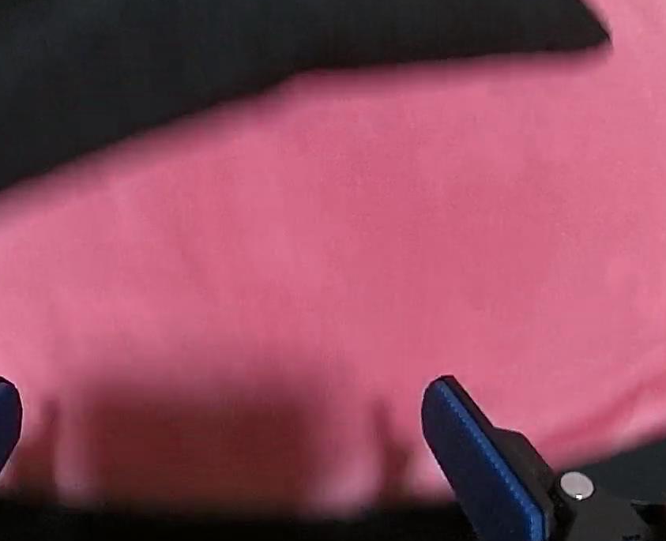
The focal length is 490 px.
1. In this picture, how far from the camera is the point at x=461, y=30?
Around 23.5 cm.
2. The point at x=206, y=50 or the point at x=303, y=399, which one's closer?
The point at x=303, y=399.
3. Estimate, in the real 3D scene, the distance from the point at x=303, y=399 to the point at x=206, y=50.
Around 14.4 cm.
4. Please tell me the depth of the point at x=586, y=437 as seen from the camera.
Around 16.6 cm.
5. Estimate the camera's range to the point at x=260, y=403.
Around 14.3 cm.
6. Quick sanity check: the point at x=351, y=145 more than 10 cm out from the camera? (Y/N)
Y.
